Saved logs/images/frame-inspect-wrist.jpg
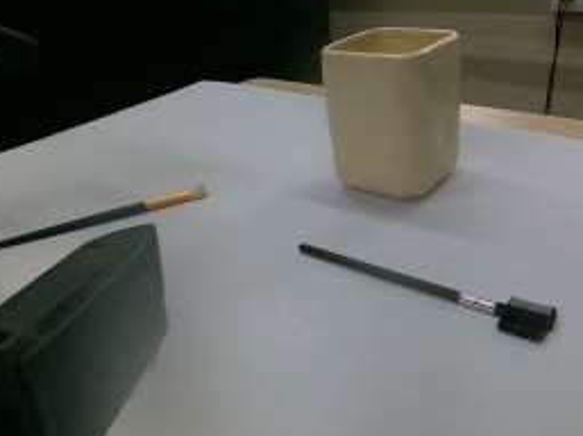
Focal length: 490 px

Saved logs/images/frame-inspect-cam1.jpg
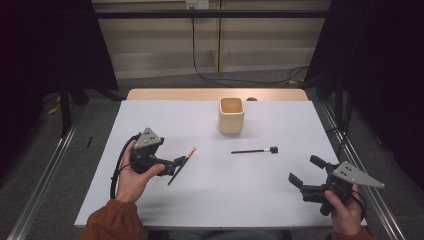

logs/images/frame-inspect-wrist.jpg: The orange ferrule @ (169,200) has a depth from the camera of 15.7 in.
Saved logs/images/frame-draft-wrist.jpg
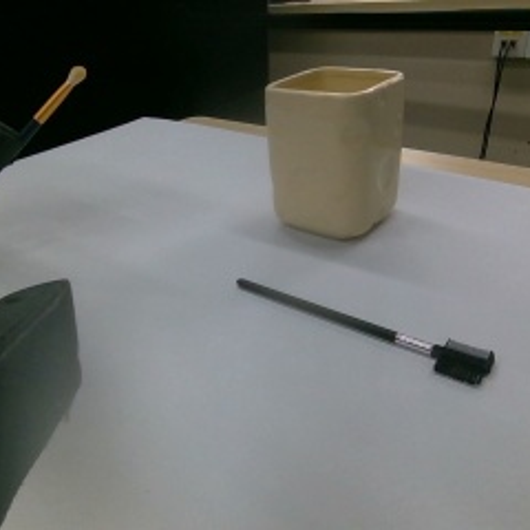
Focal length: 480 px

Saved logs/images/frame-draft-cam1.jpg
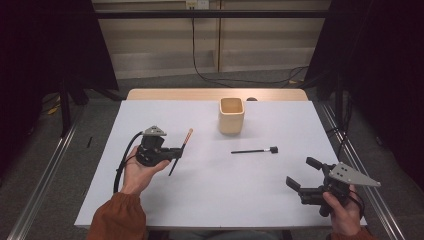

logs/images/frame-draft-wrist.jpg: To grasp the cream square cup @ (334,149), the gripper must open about 3.9 in.
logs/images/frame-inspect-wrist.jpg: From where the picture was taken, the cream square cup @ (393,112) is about 13.0 in away.
